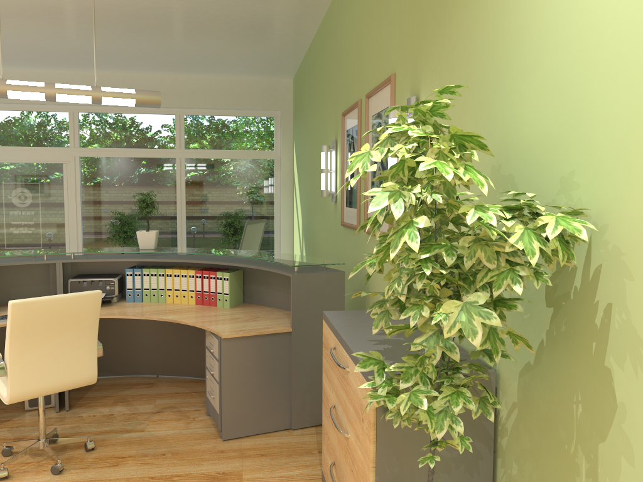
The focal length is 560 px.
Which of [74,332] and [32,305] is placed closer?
[32,305]

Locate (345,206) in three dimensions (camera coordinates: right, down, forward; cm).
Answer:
(21, -30, 487)

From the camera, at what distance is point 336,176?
526 centimetres

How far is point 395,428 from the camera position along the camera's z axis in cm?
198

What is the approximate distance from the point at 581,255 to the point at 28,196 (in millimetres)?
9088

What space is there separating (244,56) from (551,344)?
22.4 feet

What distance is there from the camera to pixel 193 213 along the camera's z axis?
924 cm

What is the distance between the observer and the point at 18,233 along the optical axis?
8.86m

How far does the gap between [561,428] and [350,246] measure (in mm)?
3114

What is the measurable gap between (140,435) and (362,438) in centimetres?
219

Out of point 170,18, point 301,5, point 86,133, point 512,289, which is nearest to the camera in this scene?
point 512,289

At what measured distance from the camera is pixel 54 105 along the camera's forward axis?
345 inches

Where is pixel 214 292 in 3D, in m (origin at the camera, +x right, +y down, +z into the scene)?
(-0.86, 0.41, 4.45)

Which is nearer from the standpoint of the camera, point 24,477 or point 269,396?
point 24,477

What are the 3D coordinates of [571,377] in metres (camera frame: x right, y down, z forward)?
(0.71, 0.39, 1.59)

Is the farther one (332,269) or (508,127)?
(332,269)

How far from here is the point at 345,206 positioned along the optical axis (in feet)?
15.9

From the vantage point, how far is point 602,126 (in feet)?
4.75

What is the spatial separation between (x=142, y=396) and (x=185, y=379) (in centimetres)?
49

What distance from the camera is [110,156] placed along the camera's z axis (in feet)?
29.4

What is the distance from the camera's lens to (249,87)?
29.8ft

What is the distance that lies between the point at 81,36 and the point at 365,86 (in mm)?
4381

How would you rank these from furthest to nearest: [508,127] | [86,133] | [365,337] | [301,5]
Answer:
1. [86,133]
2. [301,5]
3. [365,337]
4. [508,127]
